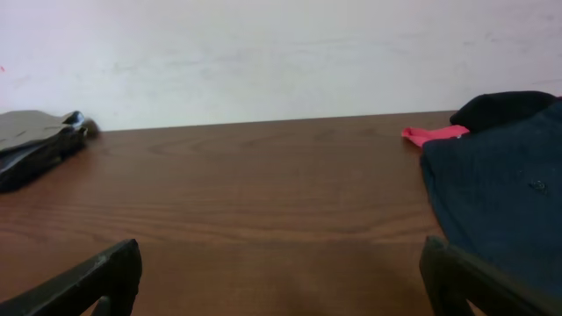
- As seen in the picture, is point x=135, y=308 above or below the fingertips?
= below
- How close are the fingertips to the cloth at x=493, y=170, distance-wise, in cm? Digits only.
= 37.2
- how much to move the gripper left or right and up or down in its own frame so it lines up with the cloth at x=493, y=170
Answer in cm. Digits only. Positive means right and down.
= [26.6, 9.1]
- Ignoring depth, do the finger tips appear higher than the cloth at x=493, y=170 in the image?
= no
